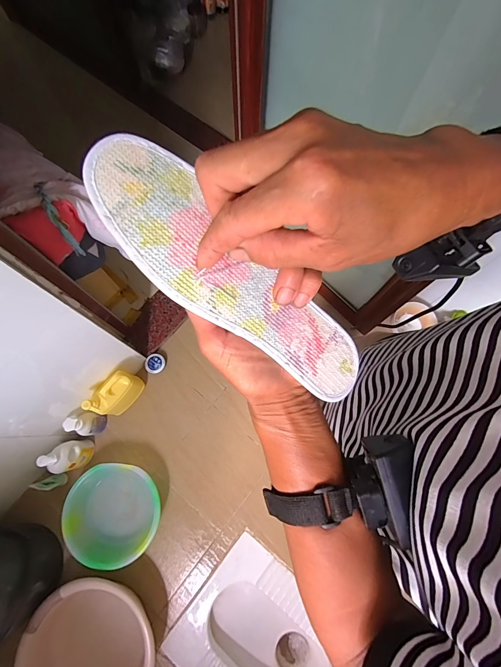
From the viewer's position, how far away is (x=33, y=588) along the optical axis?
2.936ft

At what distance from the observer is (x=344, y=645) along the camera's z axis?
215mm

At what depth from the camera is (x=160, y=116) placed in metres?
1.494

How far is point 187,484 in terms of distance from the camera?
1135mm

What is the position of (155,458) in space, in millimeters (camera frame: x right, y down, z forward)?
(-338, 445, 1153)

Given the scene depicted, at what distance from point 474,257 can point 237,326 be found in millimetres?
167

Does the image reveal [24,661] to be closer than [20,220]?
No

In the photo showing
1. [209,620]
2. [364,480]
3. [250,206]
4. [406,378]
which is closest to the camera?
[250,206]

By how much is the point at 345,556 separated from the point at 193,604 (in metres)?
1.122

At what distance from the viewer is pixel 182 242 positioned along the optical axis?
19.0 centimetres

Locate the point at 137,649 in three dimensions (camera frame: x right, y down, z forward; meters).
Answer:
(-0.344, 0.967, 1.001)

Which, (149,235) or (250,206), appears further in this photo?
(149,235)

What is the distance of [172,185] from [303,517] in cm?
23.3

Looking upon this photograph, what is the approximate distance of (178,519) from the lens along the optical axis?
109.3 centimetres

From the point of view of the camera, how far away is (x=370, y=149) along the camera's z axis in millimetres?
134

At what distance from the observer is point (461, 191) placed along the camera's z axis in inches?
5.74

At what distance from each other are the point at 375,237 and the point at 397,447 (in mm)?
150

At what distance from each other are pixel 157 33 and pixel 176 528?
6.779ft

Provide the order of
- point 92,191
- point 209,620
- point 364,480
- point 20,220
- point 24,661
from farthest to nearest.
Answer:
1. point 209,620
2. point 24,661
3. point 20,220
4. point 364,480
5. point 92,191

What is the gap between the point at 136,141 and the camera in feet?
0.596

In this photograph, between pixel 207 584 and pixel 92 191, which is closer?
pixel 92 191

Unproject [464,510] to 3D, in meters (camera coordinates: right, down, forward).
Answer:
(0.109, 0.090, 0.165)

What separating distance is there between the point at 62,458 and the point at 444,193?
1.144 meters
